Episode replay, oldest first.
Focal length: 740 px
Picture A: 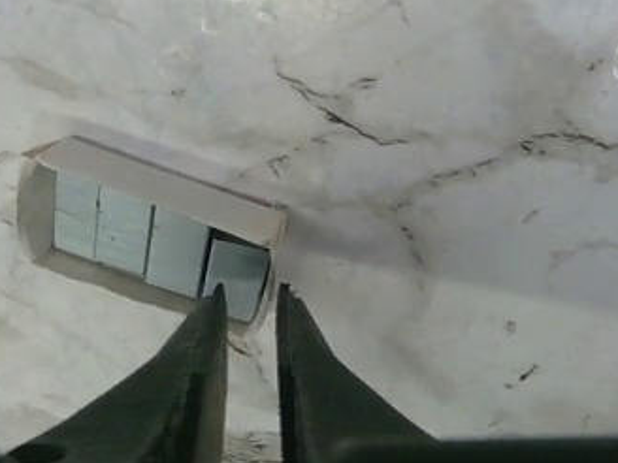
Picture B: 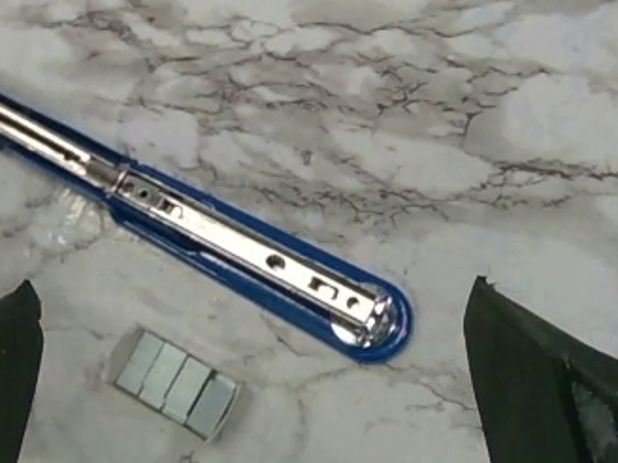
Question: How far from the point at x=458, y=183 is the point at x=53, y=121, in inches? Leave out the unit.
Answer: 7.6

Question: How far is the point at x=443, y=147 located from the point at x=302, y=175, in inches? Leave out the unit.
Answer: 2.6

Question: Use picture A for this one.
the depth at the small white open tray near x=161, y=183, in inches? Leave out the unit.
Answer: 6.3

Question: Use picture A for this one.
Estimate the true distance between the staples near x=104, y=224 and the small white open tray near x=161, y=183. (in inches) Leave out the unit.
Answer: 0.6

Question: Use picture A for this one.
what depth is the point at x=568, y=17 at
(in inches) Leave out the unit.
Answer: 5.0

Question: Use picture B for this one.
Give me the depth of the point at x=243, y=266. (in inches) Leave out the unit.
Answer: 13.0

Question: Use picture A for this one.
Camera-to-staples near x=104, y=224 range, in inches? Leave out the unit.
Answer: 6.4

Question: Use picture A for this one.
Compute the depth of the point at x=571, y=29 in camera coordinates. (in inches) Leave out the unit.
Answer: 5.0

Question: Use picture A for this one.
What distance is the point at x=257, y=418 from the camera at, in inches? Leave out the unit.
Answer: 8.0

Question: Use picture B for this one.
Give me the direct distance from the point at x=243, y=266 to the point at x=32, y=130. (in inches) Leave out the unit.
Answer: 4.9

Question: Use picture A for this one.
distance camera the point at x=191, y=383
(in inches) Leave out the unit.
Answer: 3.9

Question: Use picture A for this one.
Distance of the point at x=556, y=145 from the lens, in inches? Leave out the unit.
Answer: 5.5

